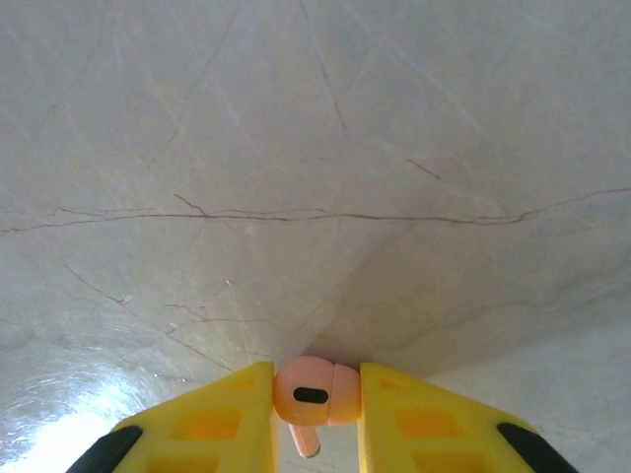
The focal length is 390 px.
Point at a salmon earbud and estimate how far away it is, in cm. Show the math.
Pixel: (316, 391)
Endpoints: (298, 358), (335, 425)
Apparent span = √((335 - 298)² + (425 - 358)²) = 77 px
Physical span ≈ 1.7 cm
Depth = focal length · physical span / apparent span = 390 · 1.7 / 77 = 8.6 cm
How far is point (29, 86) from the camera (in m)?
0.08
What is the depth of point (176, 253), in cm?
8.8
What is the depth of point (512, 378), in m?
0.08
